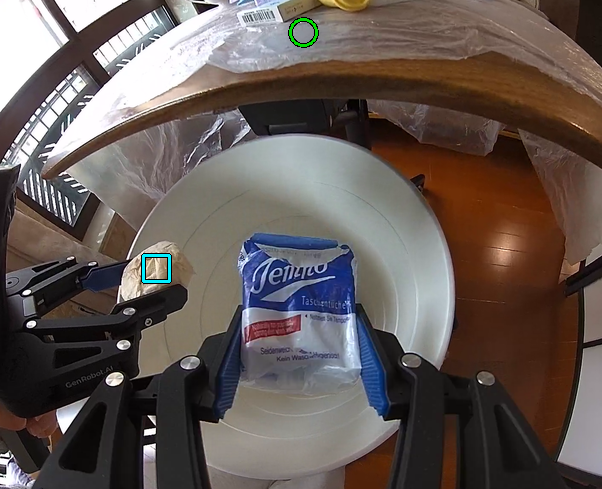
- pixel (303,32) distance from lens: 12.7 centimeters
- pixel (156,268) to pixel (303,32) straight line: 17.6 centimeters
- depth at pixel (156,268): 14.2 centimeters
